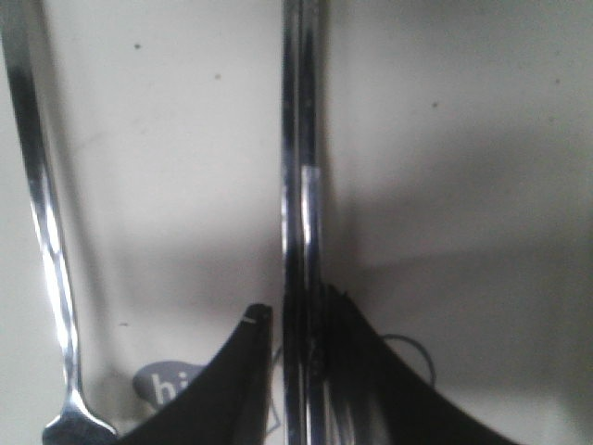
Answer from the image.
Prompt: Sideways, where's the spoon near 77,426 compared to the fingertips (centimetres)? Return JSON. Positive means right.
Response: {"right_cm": -6.5}

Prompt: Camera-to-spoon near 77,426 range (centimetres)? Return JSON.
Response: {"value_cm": 13.1}

